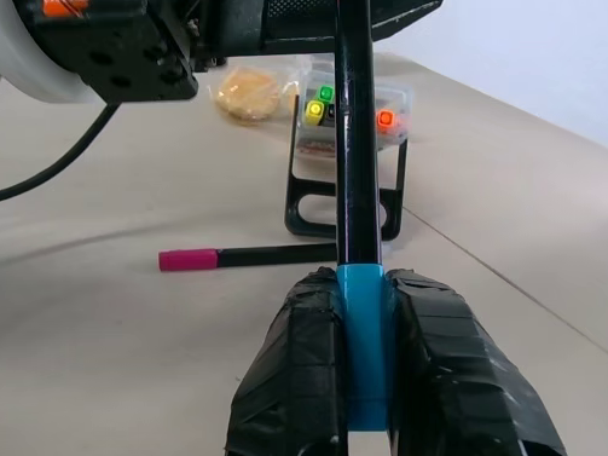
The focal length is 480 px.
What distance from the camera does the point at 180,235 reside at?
0.934 feet

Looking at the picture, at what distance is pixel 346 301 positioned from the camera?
0.276 feet

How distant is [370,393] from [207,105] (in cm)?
43.8

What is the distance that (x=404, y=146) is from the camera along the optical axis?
0.327 m

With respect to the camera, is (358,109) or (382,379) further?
(358,109)

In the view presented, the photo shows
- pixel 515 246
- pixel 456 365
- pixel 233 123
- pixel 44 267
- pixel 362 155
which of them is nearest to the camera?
pixel 456 365

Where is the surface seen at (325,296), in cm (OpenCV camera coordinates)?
(0.4, 1.2, 8.2)

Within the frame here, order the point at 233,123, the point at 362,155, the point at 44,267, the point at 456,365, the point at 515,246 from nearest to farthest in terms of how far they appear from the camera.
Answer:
the point at 456,365, the point at 362,155, the point at 44,267, the point at 515,246, the point at 233,123

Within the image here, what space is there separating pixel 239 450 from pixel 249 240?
236 mm

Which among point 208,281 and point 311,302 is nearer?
point 311,302

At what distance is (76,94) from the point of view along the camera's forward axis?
0.137 metres

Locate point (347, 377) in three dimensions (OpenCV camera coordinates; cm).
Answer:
(0.7, 2.4, 7.6)

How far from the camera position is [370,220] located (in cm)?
9.5

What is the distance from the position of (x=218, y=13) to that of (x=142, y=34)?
0.040 m

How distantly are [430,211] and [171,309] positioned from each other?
202 mm

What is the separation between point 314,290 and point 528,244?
0.934 ft

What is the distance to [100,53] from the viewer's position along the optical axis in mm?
124

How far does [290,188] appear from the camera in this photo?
0.294 meters

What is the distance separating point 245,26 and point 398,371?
4.59 inches

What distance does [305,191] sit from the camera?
0.972 feet

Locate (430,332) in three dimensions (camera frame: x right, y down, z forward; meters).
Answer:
(0.019, 0.015, 0.069)

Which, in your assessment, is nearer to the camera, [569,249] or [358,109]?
[358,109]

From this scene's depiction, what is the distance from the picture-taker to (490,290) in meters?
0.278
